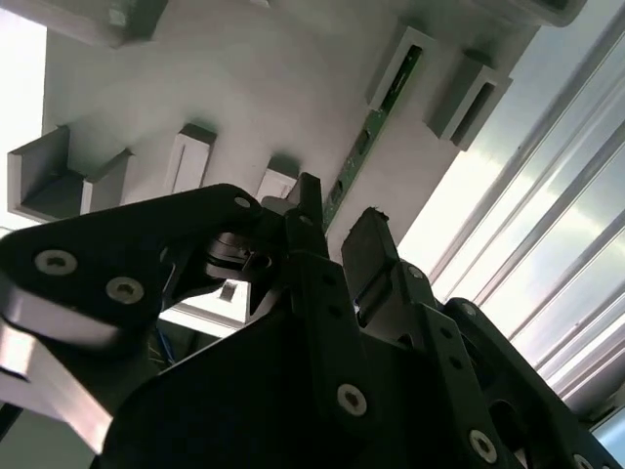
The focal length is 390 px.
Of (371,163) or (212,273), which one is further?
(371,163)

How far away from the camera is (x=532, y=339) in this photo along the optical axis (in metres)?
0.283

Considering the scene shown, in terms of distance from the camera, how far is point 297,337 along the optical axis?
0.078 meters

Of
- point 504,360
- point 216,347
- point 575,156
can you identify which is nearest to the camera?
point 216,347

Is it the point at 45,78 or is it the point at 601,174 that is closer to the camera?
the point at 45,78

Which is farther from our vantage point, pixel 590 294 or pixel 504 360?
pixel 590 294

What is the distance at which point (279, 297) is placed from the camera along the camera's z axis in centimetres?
9.5

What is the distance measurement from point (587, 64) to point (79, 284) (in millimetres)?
230

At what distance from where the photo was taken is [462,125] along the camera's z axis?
177 mm

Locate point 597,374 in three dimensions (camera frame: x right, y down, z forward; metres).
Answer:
(0.224, 0.111, 0.299)

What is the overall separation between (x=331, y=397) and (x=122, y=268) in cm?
4.4

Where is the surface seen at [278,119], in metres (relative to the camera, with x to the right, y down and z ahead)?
(-0.016, -0.057, 0.195)

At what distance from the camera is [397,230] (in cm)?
22.8

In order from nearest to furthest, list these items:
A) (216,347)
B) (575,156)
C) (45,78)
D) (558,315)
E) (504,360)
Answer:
(216,347)
(504,360)
(45,78)
(575,156)
(558,315)

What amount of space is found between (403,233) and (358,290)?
11.0 cm

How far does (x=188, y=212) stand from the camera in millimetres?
94

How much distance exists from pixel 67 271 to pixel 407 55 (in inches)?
5.93

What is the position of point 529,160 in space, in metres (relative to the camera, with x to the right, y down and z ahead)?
(0.121, -0.040, 0.212)

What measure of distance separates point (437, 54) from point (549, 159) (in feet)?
0.301

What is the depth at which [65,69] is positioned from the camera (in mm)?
185

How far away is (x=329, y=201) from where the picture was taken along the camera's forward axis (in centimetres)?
21.6

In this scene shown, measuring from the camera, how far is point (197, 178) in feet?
0.670

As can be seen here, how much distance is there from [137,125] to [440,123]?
152 mm
